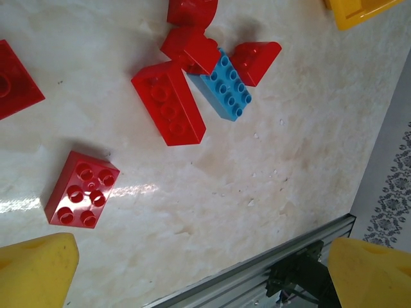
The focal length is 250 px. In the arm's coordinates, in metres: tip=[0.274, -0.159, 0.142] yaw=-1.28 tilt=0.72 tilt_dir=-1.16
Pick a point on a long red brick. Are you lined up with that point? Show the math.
Long red brick: at (168, 102)
Where the gripper would land, going straight down: (94, 159)
Offset right in the picture ≈ 0.055 m
Offset up in the picture ≈ 0.035 m
Picture right, in the arm's axes = (cos(yaw), sin(yaw)) = (cos(-1.28), sin(-1.28)) = (0.287, -0.958)
Picture up, in the arm's axes = (-sin(yaw), cos(yaw)) = (0.958, 0.287)
Move = offset right × picture right + offset up × picture up = 0.055 × (0.287, -0.958) + 0.035 × (0.958, 0.287) = (0.049, -0.043) m
Goal = tip + move = (0.274, -0.159) + (0.049, -0.043) = (0.323, -0.202) m
Distance to move = √(0.049² + (-0.043)²) = 0.065 m
Lined up (within 0.02 m)? 0.065 ≥ 0.02, so no
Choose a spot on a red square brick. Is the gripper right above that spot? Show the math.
Red square brick: at (82, 189)
Where the gripper would land, going straight down: (94, 159)
Offset right in the picture ≈ -0.012 m
Offset up in the picture ≈ -0.017 m
Picture right, in the arm's axes = (cos(yaw), sin(yaw)) = (cos(-1.28), sin(-1.28)) = (0.287, -0.958)
Picture up, in the arm's axes = (-sin(yaw), cos(yaw)) = (0.958, 0.287)
Move = offset right × picture right + offset up × picture up = -0.012 × (0.287, -0.958) + (-0.017) × (0.958, 0.287) = (-0.020, 0.007) m
Goal = tip + move = (0.274, -0.159) + (-0.020, 0.007) = (0.254, -0.152) m
Distance to move = √((-0.020)² + 0.007²) = 0.021 m
Lined up (within 0.02 m)? 0.021 ≥ 0.02, so no
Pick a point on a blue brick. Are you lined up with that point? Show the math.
Blue brick: at (226, 86)
Where the gripper would land, going straight down: (94, 159)
Offset right in the picture ≈ 0.114 m
Offset up in the picture ≈ 0.043 m
Picture right, in the arm's axes = (cos(yaw), sin(yaw)) = (cos(-1.28), sin(-1.28)) = (0.287, -0.958)
Picture up, in the arm's axes = (-sin(yaw), cos(yaw)) = (0.958, 0.287)
Move = offset right × picture right + offset up × picture up = 0.114 × (0.287, -0.958) + 0.043 × (0.958, 0.287) = (0.074, -0.097) m
Goal = tip + move = (0.274, -0.159) + (0.074, -0.097) = (0.348, -0.256) m
Distance to move = √(0.074² + (-0.097)²) = 0.122 m
Lined up (within 0.02 m)? 0.122 ≥ 0.02, so no
